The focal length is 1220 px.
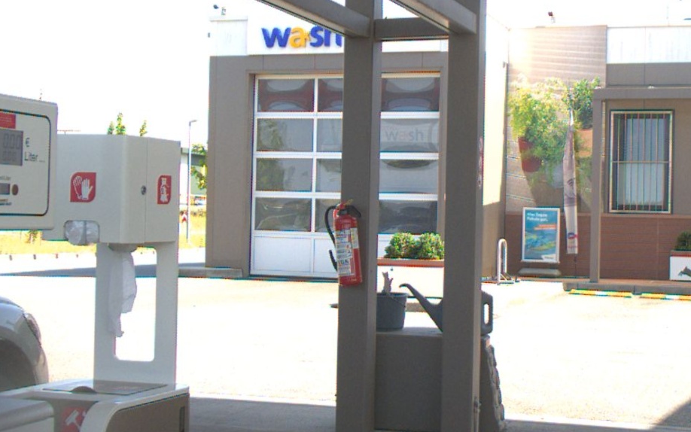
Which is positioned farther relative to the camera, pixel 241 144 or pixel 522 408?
pixel 241 144

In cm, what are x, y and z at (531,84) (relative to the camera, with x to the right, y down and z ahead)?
(339, -228, 2194)

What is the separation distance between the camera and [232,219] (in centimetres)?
2216

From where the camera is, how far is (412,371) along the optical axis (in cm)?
795

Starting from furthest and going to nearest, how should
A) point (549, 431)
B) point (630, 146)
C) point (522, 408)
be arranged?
1. point (630, 146)
2. point (522, 408)
3. point (549, 431)

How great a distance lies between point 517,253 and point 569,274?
101 centimetres

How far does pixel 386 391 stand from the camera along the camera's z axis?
7945 mm

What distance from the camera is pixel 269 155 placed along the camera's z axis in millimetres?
22146

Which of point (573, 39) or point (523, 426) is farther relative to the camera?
point (573, 39)

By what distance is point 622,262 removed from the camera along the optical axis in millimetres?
21339

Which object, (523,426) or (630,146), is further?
(630,146)

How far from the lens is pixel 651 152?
78.4 feet

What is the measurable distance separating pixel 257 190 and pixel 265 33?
2.72 meters

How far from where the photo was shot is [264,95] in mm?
24212

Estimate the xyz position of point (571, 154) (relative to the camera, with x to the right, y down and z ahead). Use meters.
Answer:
(4.01, -1.04, 21.38)

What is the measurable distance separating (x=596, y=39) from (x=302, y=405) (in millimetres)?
14277

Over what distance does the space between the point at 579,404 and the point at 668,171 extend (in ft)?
42.1

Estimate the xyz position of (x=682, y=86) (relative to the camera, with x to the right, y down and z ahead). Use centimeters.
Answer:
(551, -201, 1955)

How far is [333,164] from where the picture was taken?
25061mm

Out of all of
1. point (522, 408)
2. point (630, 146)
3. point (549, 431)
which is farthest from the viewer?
point (630, 146)

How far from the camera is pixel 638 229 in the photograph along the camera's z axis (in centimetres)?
2125

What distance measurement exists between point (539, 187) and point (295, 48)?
5.00 metres

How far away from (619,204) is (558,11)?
3.50 m
